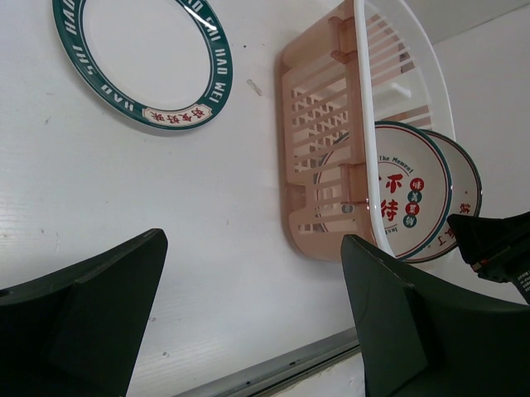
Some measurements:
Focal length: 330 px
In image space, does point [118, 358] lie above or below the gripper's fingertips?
below
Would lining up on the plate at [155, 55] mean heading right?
nope
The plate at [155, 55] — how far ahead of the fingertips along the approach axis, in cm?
27
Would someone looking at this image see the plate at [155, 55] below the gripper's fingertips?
nope
